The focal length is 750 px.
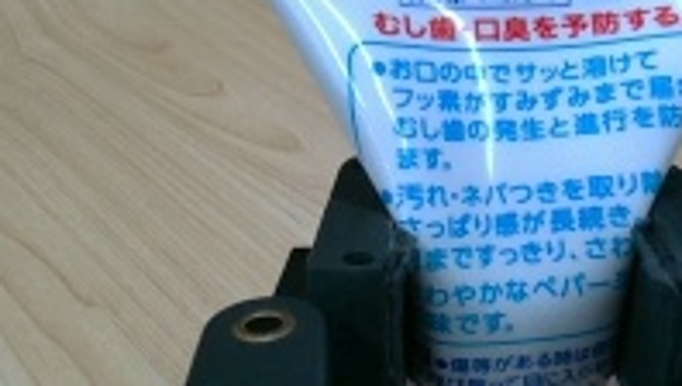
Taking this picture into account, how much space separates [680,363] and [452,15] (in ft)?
0.14

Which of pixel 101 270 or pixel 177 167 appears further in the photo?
pixel 177 167

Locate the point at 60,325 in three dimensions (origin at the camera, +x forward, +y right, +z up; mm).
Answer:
(270, -94, -45)

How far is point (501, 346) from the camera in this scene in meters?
0.08

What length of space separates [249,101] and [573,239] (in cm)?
25.3

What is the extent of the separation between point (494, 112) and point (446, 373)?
0.03m

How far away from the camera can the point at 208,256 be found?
277 millimetres

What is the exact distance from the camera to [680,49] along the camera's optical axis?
0.08 metres

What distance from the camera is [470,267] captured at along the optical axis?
8.3 cm

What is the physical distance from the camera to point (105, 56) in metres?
0.35

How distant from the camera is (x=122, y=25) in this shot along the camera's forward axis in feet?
1.20

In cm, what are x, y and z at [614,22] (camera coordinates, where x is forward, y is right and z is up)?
(8.0, 3.1, 1.9)

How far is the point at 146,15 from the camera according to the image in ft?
1.21

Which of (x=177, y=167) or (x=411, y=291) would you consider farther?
(x=177, y=167)

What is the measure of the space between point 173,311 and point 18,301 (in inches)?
2.24

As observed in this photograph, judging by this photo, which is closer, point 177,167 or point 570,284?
point 570,284

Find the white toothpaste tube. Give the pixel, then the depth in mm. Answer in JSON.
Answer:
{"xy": [525, 167], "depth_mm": 81}

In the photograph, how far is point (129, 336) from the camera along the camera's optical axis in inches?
10.36
